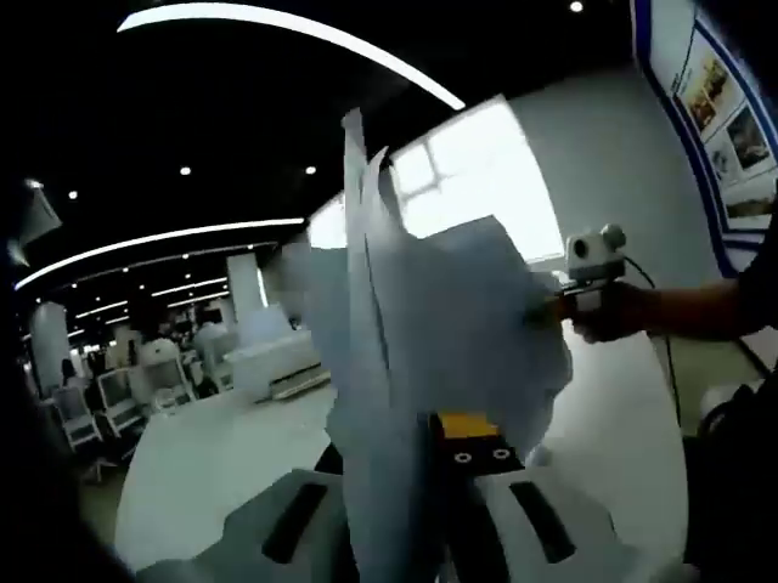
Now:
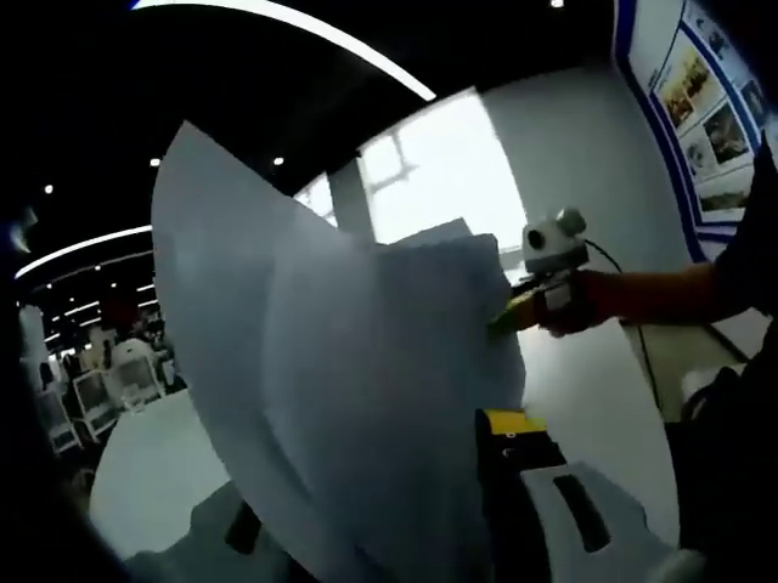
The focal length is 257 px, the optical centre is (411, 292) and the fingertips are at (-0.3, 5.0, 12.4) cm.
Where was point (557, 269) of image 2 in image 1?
[596, 278]
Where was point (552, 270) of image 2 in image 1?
[592, 278]
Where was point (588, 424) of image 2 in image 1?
[614, 432]
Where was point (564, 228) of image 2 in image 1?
[608, 242]
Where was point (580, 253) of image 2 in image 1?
[618, 266]
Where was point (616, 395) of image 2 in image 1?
[640, 405]
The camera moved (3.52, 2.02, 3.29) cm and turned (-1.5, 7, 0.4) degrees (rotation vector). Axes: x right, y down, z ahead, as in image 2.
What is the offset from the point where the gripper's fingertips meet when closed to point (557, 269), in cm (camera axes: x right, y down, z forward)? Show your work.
Same point in image 1: (596, 278)
Lens distortion: too large to triangulate
Estimated depth ≈ 27.4 cm
Right of the camera ≈ 17.6 cm
Down from the camera ≈ -2.9 cm
From the fingertips = (right, down, depth) - fingertips = (17.6, -2.9, 27.4) - (-0.3, 5.0, 12.4) = (17.9, -7.9, 15.0) cm
Between the fingers? no
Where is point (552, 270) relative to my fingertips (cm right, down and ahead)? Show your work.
Same point in image 1: (592, 278)
Lens distortion: too large to triangulate
Estimated depth ≈ 27.8 cm
Right of the camera ≈ 17.1 cm
Down from the camera ≈ -2.7 cm
From the fingertips = (right, down, depth) - fingertips = (17.1, -2.7, 27.8) - (-0.3, 5.0, 12.4) = (17.4, -7.7, 15.4) cm
Between the fingers? no
